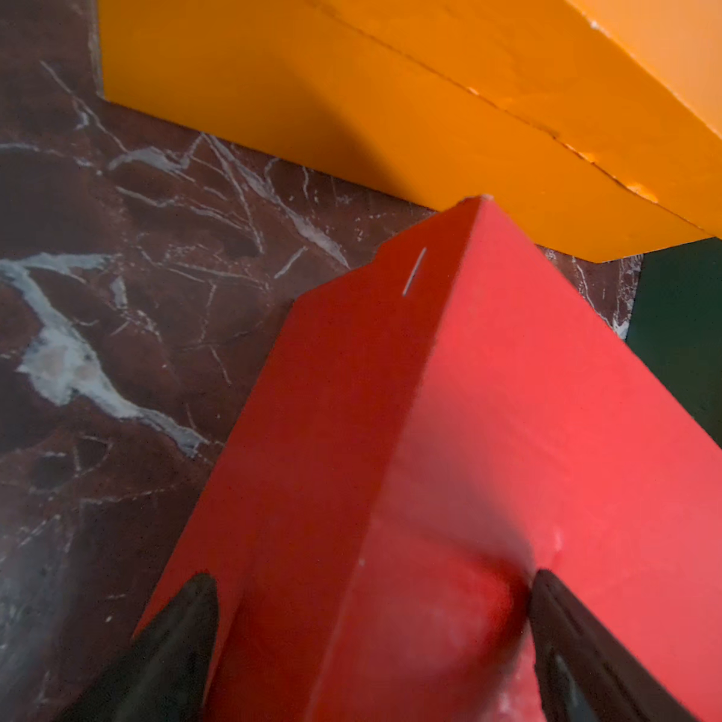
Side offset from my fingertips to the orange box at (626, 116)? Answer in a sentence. Relative to the jaws, the side-to-side position of the orange box is 0.091 meters right.
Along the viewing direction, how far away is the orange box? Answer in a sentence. Relative to the camera, the orange box sits at a depth of 0.144 meters.
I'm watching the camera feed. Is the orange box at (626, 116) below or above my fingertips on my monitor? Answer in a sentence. In the photo, the orange box at (626, 116) is above the fingertips.
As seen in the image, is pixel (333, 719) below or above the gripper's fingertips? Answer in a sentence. In the image, pixel (333, 719) is below the gripper's fingertips.
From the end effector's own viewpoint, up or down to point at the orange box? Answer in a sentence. Going by the hand-eye camera, the hand must shift toward the orange box up.
